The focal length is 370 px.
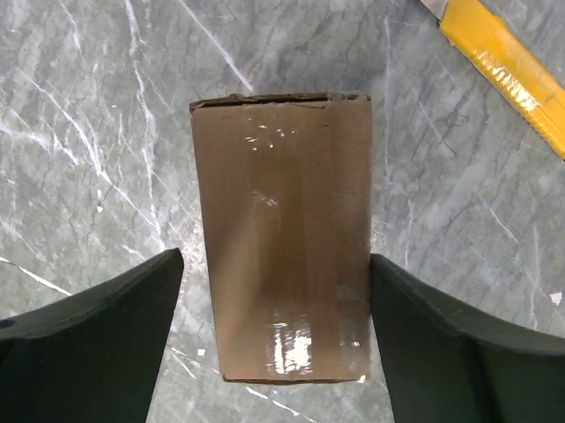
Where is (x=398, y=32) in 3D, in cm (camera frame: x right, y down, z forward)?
(6.5, -10.0, 20.8)

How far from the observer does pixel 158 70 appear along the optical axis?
220 millimetres

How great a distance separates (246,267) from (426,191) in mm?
141

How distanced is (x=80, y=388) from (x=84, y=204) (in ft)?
0.627

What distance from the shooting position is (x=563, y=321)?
0.245 meters

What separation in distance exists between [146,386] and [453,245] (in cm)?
19.7

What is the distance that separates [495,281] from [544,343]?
202 millimetres

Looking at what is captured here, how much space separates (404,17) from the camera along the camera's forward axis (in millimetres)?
205

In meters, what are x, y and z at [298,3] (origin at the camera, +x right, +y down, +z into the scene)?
(0.009, -0.116, 0.207)

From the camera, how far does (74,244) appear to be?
0.251 metres

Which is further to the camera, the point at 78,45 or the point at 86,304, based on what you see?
the point at 78,45

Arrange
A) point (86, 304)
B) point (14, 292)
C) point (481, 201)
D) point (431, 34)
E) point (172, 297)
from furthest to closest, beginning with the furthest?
point (14, 292), point (481, 201), point (431, 34), point (172, 297), point (86, 304)

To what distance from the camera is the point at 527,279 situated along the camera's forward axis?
239mm

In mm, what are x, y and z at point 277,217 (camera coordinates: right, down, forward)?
(-2, 2, 131)

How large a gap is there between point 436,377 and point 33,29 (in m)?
0.267

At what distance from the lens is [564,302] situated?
0.242 meters

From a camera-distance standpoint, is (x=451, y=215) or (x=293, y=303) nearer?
(x=293, y=303)

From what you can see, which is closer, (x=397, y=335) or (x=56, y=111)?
(x=397, y=335)

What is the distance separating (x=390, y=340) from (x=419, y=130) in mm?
147

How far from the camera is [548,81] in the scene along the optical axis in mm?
198

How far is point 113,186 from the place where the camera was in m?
0.240

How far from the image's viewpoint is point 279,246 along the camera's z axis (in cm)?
13.4

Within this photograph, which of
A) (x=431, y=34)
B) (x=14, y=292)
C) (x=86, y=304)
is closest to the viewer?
(x=86, y=304)
